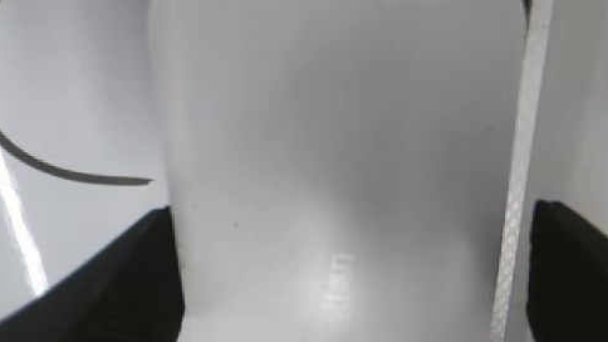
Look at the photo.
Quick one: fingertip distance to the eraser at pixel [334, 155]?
0.024 metres in a straight line.
